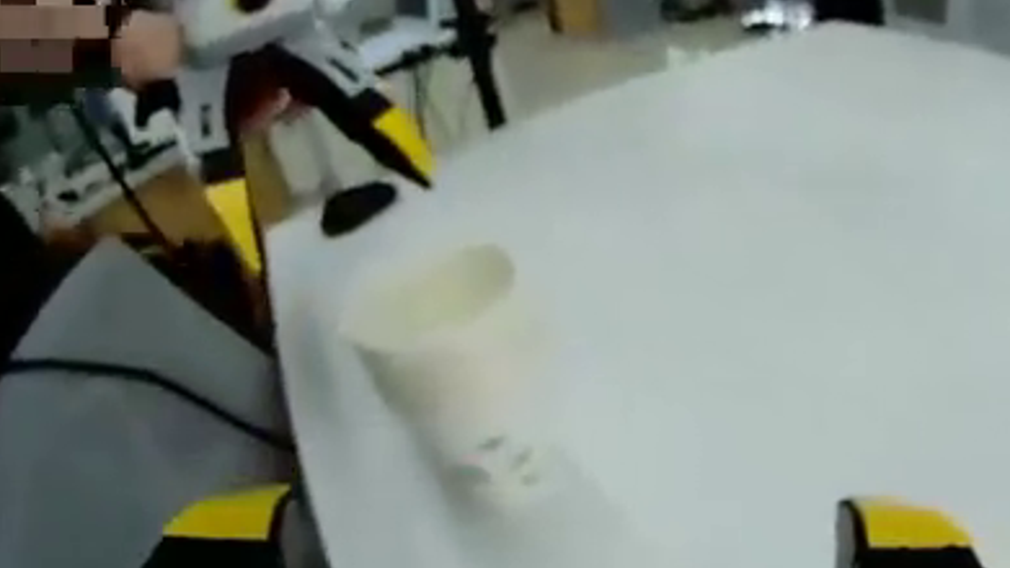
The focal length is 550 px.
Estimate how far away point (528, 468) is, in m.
0.231
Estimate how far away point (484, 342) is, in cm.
18.6
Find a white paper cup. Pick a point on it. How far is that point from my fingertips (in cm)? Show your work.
Where the fingertips would meet: at (607, 488), depth ≈ 12.8 cm
White paper cup: at (450, 393), depth ≈ 19.1 cm
Forward = object depth - fingertip depth = 19.1 - 12.8 = 6.3 cm
Right of the fingertips ≈ -5.1 cm
Down from the fingertips ≈ -0.9 cm
Straight-line distance = sqrt(forward^2 + right^2 + down^2) = sqrt(6.3^2 + (-5.1)^2 + (-0.9)^2) = 8.2 cm
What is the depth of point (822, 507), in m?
0.208
